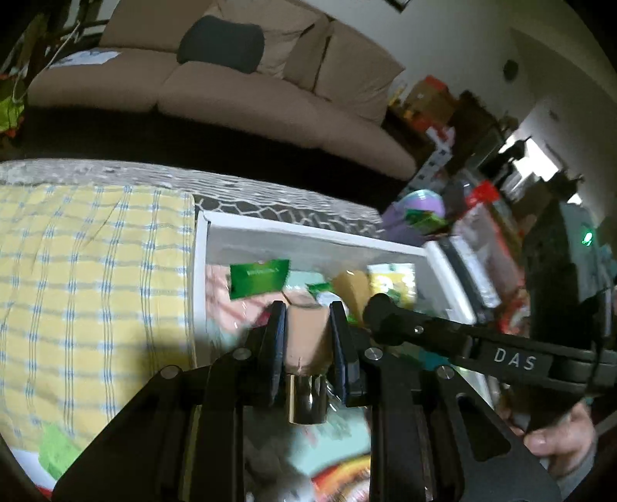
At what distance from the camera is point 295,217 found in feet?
1.251

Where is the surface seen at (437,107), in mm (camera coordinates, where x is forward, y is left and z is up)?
(1489, -1068, 1162)

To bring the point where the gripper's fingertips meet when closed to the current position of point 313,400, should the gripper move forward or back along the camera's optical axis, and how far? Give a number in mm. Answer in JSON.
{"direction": "back", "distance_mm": 45}

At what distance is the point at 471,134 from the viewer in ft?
5.392

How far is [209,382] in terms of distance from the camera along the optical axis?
0.206 feet

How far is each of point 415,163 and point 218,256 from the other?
1.286 m

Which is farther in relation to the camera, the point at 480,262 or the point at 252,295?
the point at 480,262

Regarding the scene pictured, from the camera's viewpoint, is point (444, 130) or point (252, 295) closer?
point (252, 295)

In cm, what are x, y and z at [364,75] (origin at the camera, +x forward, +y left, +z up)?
(109.5, -33.4, 101.1)

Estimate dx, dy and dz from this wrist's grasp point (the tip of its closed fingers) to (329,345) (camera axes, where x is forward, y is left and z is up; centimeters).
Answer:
(-3.1, -1.0, -0.8)

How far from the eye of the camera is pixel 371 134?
3.404ft

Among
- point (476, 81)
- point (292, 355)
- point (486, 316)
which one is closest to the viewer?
point (292, 355)

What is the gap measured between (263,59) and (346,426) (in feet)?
4.165

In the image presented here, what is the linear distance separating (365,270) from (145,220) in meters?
0.276

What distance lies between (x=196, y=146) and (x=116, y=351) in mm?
737

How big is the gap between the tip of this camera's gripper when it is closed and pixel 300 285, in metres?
0.113

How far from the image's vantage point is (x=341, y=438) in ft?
0.519

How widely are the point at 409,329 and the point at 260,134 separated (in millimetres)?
794

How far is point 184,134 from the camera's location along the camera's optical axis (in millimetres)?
647

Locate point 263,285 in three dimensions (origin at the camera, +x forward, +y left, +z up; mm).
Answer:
(204, 38, -31)

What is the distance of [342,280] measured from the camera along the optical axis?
269 millimetres

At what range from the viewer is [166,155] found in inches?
26.78

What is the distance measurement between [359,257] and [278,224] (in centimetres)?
10.9

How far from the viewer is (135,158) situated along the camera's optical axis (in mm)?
635

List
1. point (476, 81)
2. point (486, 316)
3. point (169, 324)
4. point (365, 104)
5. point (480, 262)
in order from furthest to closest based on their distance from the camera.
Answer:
point (476, 81) > point (365, 104) > point (480, 262) > point (486, 316) > point (169, 324)

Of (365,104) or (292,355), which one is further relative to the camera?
(365,104)

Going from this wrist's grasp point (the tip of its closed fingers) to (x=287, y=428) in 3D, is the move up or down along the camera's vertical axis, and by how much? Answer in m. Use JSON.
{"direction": "down", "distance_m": 0.104}
